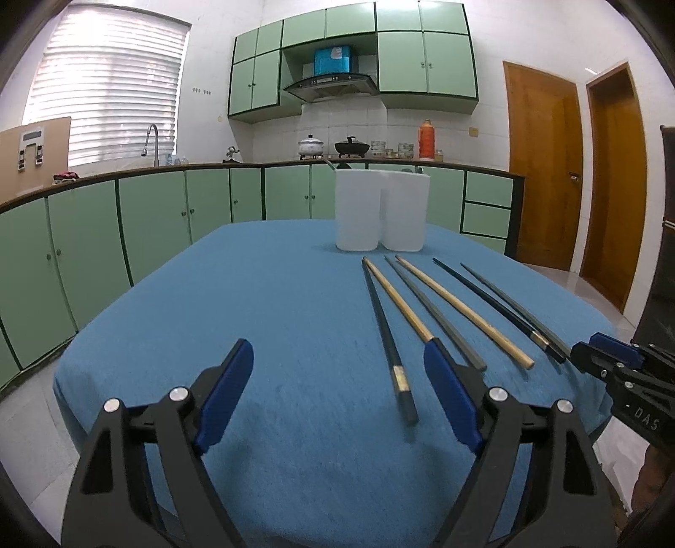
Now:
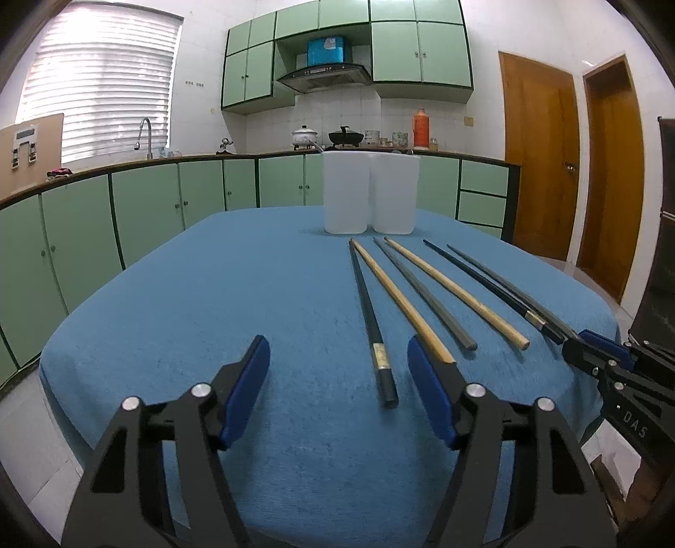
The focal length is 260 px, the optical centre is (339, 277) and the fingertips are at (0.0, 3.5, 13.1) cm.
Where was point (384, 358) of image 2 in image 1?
[404, 381]
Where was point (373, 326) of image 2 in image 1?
[392, 349]
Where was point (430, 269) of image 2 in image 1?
[442, 291]
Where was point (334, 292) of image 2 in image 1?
[351, 314]
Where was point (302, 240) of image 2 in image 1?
[313, 257]
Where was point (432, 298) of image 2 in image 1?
[445, 320]
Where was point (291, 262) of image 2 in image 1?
[306, 281]
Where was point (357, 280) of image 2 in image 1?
[372, 301]
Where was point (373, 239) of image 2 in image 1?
[385, 258]
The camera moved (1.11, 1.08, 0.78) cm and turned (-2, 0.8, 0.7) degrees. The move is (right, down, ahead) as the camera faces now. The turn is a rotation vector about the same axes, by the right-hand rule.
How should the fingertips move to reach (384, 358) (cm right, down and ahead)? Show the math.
In image 1: (404, 381)
Lens distortion: too large to triangulate
Depth ≈ 12.7 cm
Right of the camera ≈ 2.3 cm
Down from the camera ≈ 4.2 cm
From the fingertips = (right, down, depth) - fingertips = (2.3, 4.2, 12.7) - (0.0, 3.5, 13.1) = (2.3, 0.7, -0.4) cm
Would the fingertips close on that exact spot? maybe
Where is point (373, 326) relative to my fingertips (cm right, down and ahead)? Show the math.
In image 1: (392, 349)
Lens distortion: too large to triangulate
Depth ≈ 15.5 cm
Right of the camera = (x - centre x) × depth / focal length = (373 - 339) × 15.5 / 260 = 2.0 cm
Down from the camera = (y - centre y) × depth / focal length = (326 - 277) × 15.5 / 260 = 2.9 cm
From the fingertips = (right, down, depth) - fingertips = (2.0, 2.9, 15.5) - (0.0, 3.5, 13.1) = (2.0, -0.6, 2.4) cm
Would the fingertips close on that exact spot? no
